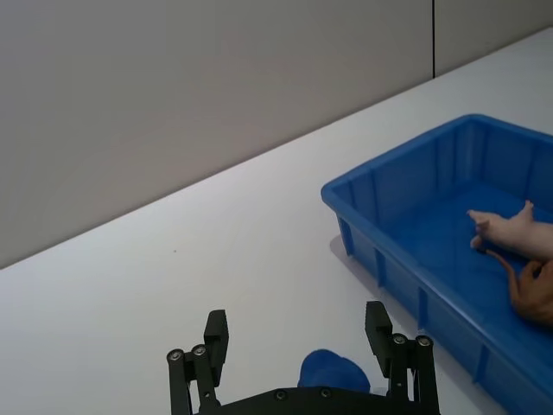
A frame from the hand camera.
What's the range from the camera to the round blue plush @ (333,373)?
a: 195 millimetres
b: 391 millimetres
a: 195 millimetres
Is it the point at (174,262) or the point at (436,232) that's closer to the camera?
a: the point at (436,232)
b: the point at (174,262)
a: the point at (436,232)
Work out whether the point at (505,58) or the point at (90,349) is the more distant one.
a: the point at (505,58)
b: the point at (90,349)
a: the point at (505,58)
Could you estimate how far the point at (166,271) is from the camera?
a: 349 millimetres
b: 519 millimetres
a: 349 millimetres
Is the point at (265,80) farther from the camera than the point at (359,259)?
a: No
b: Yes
b: Yes
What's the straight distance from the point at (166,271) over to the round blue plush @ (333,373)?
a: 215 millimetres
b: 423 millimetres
a: 215 millimetres
